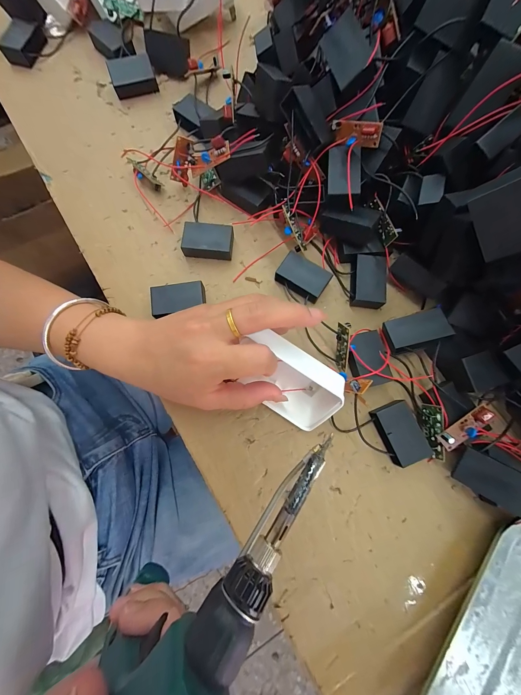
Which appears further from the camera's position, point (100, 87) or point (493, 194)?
point (100, 87)

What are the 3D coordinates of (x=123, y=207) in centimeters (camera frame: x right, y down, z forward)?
(-14.6, -14.9, 27.3)

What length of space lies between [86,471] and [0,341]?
169 mm

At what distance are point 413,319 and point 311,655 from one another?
27.4cm

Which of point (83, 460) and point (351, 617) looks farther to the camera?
point (83, 460)

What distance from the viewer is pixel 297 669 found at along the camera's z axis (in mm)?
849

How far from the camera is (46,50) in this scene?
0.314 metres

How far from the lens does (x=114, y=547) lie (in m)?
0.296

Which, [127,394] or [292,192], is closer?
[292,192]

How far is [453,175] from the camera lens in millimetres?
199

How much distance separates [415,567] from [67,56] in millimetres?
652

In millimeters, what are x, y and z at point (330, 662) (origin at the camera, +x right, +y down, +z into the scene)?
(52, 235, 192)

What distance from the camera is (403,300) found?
10.06 inches

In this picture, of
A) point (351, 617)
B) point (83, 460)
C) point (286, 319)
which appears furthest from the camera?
point (83, 460)

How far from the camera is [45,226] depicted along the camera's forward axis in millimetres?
784

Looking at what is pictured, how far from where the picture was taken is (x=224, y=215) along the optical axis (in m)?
0.275

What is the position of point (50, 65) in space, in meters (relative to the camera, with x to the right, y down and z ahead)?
(-0.255, -0.342, 0.312)

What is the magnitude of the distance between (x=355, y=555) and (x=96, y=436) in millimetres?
296

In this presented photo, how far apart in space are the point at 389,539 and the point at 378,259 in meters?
0.243

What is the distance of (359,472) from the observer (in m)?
0.221

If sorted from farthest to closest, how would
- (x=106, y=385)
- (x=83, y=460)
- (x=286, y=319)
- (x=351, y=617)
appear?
1. (x=106, y=385)
2. (x=83, y=460)
3. (x=351, y=617)
4. (x=286, y=319)

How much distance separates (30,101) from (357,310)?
45.9 cm

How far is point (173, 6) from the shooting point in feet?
0.932
